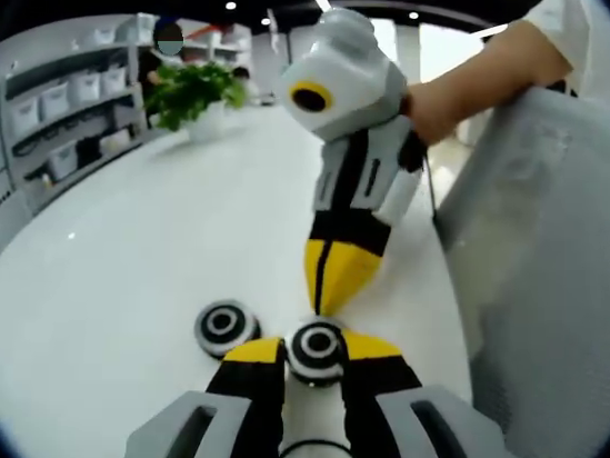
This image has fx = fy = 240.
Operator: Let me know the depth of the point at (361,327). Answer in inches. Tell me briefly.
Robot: Looks like 5.9 inches.
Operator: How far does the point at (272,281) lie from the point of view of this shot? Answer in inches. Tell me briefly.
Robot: Around 7.5 inches.
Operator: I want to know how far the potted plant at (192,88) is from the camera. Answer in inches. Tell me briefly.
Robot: About 22.2 inches.
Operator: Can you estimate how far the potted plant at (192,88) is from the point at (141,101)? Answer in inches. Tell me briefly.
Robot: Approximately 74.6 inches.
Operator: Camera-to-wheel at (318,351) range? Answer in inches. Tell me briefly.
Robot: Looks like 4.7 inches.
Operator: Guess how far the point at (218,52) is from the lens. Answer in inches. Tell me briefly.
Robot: Roughly 111.1 inches from the viewpoint.
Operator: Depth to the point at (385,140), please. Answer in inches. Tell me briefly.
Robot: 5.2 inches from the camera.
